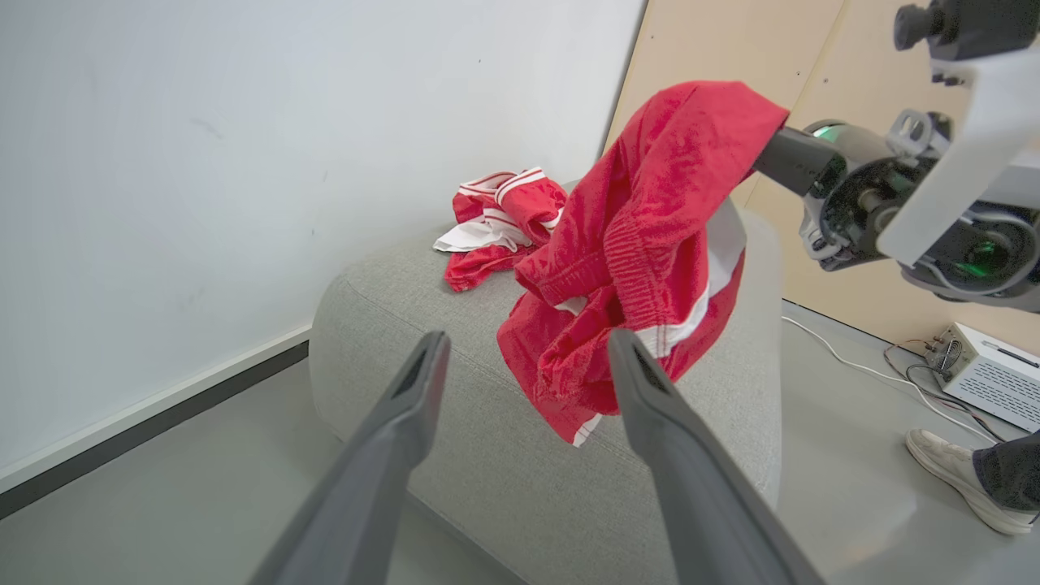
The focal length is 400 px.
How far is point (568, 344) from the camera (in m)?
0.200
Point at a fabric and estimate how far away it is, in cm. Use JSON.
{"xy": [637, 266], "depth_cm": 17.3}
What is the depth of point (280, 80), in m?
0.533
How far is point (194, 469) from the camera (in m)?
0.566
